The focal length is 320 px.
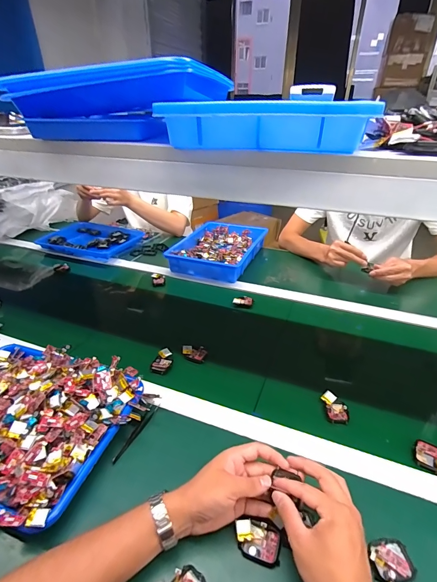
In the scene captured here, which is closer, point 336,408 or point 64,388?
point 64,388

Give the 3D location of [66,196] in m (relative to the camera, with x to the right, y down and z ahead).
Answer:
(-0.663, -0.413, 1.371)

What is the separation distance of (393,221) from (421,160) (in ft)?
2.77

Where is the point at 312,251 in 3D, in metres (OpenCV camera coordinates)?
(0.304, -0.129, 1.017)

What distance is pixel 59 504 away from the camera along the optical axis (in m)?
0.39

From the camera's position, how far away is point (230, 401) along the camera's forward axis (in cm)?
57.5

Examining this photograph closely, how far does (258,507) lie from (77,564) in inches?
8.09

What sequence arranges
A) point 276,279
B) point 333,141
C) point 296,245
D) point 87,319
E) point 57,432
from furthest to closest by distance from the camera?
point 87,319 → point 296,245 → point 276,279 → point 57,432 → point 333,141

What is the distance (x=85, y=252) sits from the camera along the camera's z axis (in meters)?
1.07

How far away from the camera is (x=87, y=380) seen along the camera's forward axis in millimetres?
508

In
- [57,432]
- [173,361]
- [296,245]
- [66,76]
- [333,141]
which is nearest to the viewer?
[333,141]

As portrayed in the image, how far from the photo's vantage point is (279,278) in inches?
37.05

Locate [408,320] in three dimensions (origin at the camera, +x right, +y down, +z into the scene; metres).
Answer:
(0.476, 0.075, 0.788)

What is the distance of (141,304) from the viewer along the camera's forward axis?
145.8 cm

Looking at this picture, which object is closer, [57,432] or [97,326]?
[57,432]

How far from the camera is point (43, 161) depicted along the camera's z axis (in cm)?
44.6

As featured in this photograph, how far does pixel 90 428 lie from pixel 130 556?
175 millimetres

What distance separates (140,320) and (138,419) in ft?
3.11

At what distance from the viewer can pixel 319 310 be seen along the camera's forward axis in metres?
0.83

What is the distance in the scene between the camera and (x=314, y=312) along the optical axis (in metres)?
0.82

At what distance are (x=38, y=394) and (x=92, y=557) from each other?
0.22 metres

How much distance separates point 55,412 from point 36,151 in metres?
0.37
